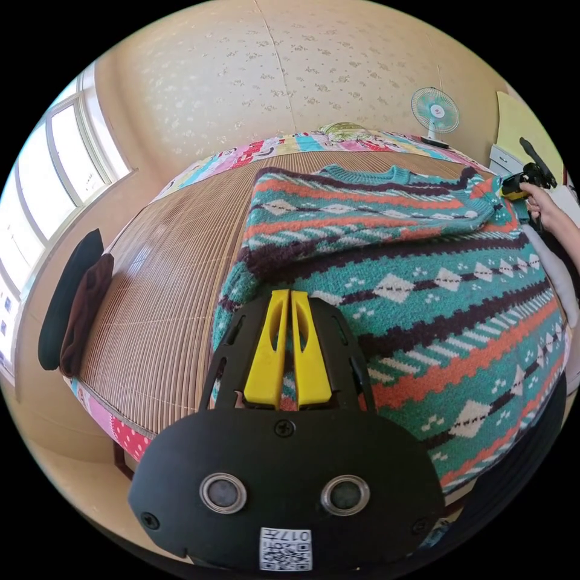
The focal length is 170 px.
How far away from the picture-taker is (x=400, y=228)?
182mm

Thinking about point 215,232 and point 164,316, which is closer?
point 164,316

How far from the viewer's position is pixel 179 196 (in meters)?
0.611

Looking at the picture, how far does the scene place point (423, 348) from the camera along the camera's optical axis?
0.122 meters

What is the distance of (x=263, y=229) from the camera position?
21.7 centimetres

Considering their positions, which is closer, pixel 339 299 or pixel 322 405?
pixel 322 405

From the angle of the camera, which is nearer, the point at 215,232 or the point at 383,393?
the point at 383,393

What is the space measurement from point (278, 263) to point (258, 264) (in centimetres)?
2.3

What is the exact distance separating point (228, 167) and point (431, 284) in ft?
3.326

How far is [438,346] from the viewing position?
0.119 m

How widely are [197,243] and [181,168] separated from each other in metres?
1.755

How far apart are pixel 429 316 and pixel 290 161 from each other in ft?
2.318

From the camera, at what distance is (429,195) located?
254 mm

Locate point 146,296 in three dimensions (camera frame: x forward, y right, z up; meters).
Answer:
(0.268, -0.292, -0.001)

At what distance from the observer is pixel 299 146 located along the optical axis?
0.733m

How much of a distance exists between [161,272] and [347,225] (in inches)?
14.19

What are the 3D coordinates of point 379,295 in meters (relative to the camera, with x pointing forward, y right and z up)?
(0.161, 0.088, 0.001)

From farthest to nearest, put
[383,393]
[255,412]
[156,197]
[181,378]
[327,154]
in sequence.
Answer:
[156,197] > [327,154] > [181,378] > [383,393] > [255,412]

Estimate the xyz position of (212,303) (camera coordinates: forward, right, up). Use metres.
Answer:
(0.220, -0.110, -0.010)

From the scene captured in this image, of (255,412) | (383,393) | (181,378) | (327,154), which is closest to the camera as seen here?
(255,412)

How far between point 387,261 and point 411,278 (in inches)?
1.35

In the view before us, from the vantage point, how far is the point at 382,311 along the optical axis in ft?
0.495

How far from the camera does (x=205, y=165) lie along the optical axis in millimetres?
973
